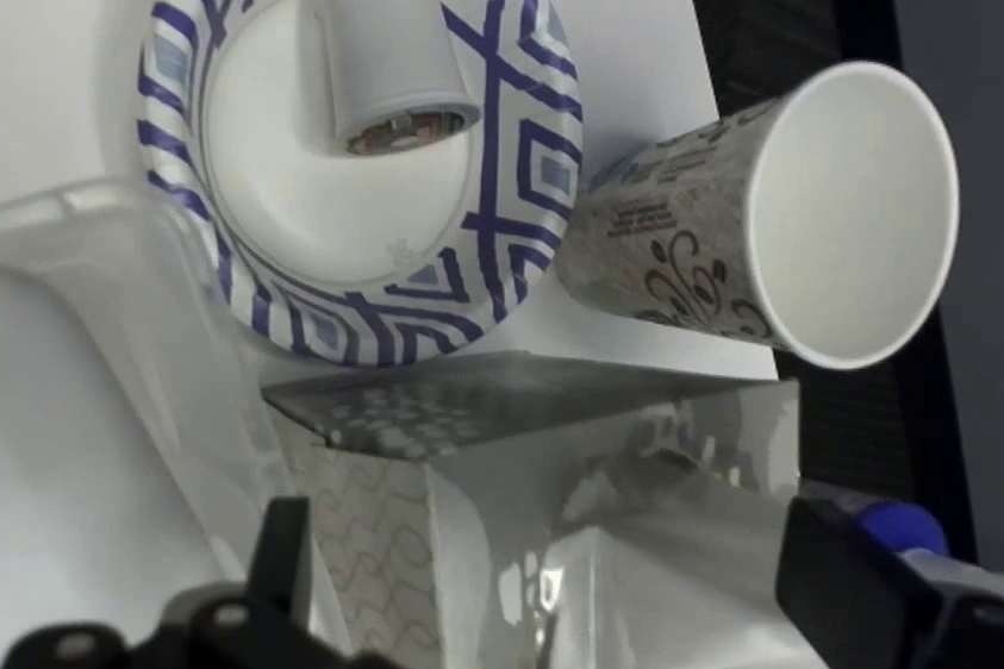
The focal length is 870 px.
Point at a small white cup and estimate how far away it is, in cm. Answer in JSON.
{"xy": [814, 186], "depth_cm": 28.5}
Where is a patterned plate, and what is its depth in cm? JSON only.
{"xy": [400, 323], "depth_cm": 29.6}
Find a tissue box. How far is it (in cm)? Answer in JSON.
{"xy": [443, 450], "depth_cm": 19.9}
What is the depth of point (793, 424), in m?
0.234
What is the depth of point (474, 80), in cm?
31.7
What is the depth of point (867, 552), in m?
0.134
